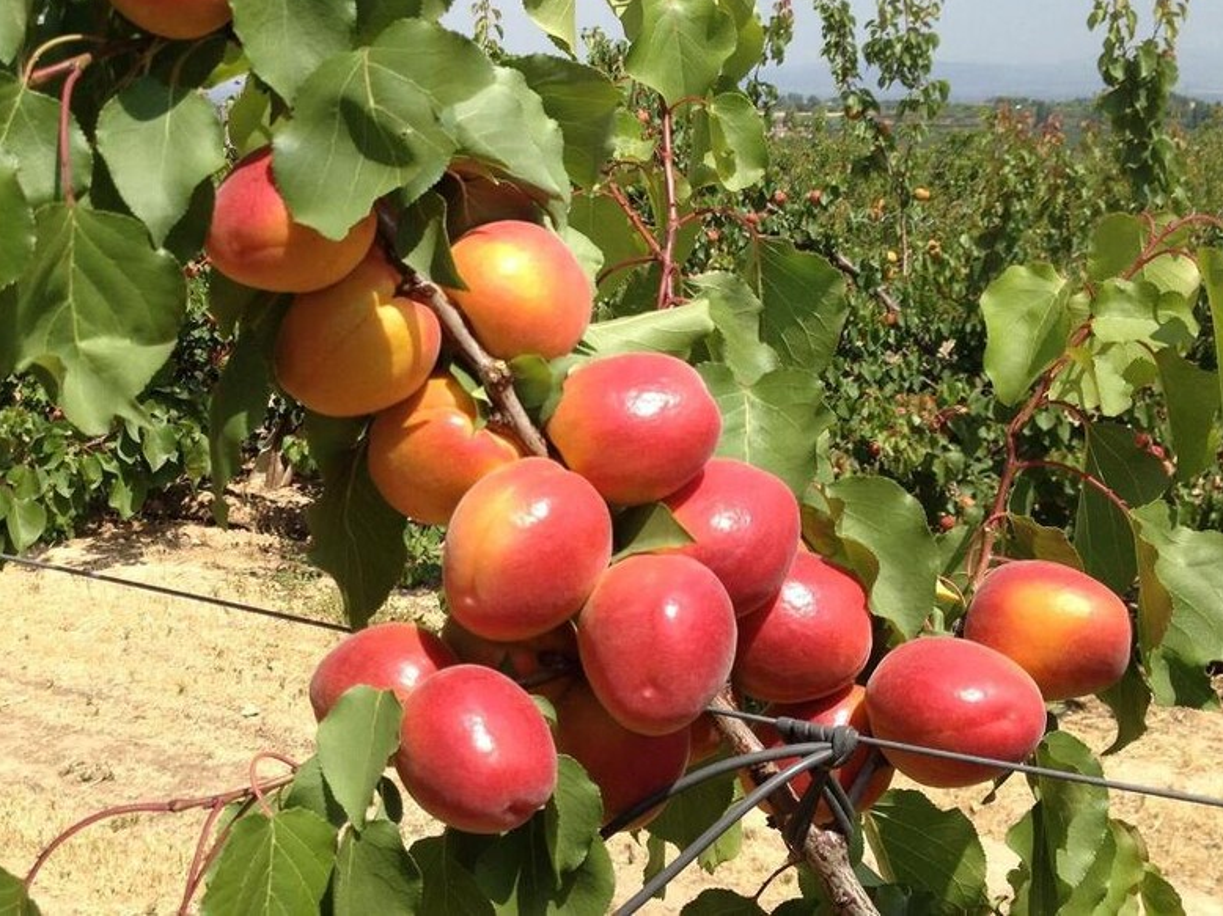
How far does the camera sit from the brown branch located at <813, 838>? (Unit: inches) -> 27.4
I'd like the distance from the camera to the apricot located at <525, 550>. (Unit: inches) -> 24.7
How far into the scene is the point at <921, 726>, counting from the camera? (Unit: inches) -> 26.7
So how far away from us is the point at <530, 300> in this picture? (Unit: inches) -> 26.3
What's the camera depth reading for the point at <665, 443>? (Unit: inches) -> 25.9
